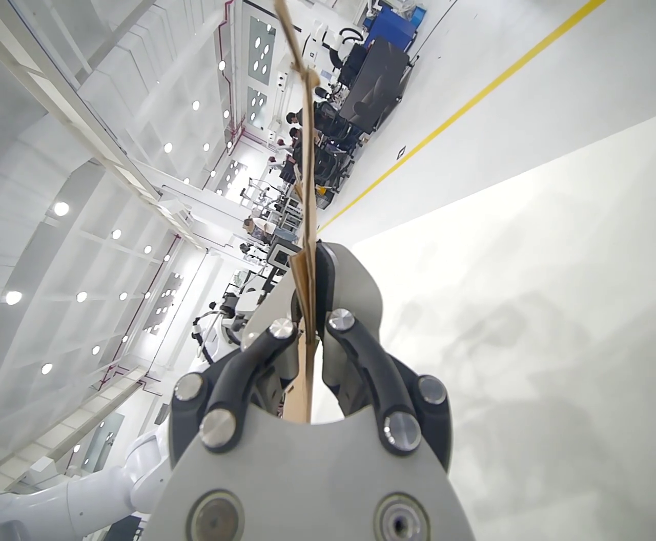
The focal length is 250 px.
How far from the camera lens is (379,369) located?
6.8 centimetres

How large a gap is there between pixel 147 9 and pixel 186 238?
5581 millimetres

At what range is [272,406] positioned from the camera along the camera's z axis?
7.9 centimetres

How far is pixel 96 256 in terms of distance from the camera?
513.2 centimetres

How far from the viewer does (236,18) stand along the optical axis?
5.335 m

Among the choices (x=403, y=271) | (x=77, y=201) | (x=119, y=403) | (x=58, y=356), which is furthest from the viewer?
(x=119, y=403)

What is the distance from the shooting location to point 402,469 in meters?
0.051

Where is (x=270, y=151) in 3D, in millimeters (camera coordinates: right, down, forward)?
(-1480, -3191, 7172)

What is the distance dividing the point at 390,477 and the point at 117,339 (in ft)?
29.545

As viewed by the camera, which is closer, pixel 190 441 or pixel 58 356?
pixel 190 441

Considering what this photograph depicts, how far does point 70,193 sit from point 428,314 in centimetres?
619.7

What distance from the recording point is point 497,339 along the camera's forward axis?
24.2cm

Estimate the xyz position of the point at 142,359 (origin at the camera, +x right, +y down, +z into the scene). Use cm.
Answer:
(-521.8, 296.5, 688.7)

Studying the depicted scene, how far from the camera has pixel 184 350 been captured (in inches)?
278.07

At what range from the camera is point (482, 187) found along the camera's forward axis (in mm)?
1225

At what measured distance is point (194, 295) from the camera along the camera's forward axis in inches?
289.05

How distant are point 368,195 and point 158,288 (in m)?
7.212

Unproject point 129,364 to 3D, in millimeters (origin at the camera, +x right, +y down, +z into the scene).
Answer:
(-5545, 3075, 6778)

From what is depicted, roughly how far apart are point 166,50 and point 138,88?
970 mm

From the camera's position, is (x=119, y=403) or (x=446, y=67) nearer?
(x=446, y=67)

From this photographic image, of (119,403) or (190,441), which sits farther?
(119,403)

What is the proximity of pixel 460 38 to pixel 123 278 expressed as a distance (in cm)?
830.6

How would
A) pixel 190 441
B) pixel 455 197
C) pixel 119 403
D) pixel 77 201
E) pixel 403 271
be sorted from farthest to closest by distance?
pixel 119 403 → pixel 77 201 → pixel 455 197 → pixel 403 271 → pixel 190 441
